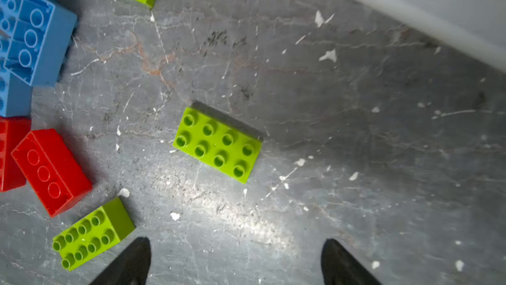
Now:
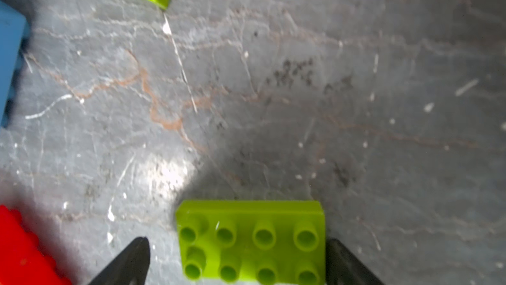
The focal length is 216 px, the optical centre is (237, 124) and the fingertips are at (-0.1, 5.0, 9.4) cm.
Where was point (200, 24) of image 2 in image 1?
[170, 15]
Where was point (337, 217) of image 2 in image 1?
[244, 118]
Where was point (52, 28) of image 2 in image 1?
[90, 21]
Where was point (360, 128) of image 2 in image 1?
[252, 65]
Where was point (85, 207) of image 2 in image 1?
[103, 128]
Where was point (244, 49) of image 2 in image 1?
[192, 27]
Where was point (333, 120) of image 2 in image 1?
[238, 62]
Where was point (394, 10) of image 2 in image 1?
[262, 3]
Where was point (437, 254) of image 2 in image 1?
[298, 135]
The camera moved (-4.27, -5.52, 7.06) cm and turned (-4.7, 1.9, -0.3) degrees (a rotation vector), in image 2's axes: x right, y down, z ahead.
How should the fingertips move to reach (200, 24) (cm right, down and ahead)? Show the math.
In image 1: (170, 15)
Lens distortion: small
Without the rotation = (170, 15) rotated by (4.7, -1.9, 0.3) degrees = (159, -10)
Parallax in x = 159 - 200 = -41 px
Pixels from centre = 159 - 237 = -78 px
Depth = (focal length · move right - pixels from centre · move ahead) / parallax = (216 · (-4.27) - (-78) · 7.06) / (-41) = (-922.32 - (-550.68)) / (-41) = -371.64 / (-41) = 9.1 cm
Right of the camera ≈ -1.5 cm
Down from the camera ≈ -3.9 cm
Offset = (right, down, depth) - fingertips = (-1.5, -3.9, 9.1) - (-0.1, 5.0, 9.4) = (-1.4, -8.9, -0.3) cm
If I closed now, would that point be between the fingertips? no
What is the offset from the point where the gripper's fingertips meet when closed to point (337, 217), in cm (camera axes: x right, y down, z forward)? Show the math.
In image 1: (244, 118)
Lens distortion: small
Without the rotation = (244, 118) rotated by (4.7, -1.9, 0.3) degrees = (237, 100)
Parallax in y = 100 - 217 = -117 px
Pixels from centre = 100 - 124 = -24 px
Depth = (focal length · move down - pixels from centre · move ahead) / parallax = (216 · (-5.52) - (-24) · 7.06) / (-117) = (-1192.32 - (-169.44)) / (-117) = -1022.88 / (-117) = 8.7 cm
Right of the camera ≈ 4.1 cm
Down from the camera ≈ 3.5 cm
Offset = (right, down, depth) - fingertips = (4.1, 3.5, 8.7) - (-0.1, 5.0, 9.4) = (4.2, -1.5, -0.7) cm
If I closed now, would that point be between the fingertips? maybe
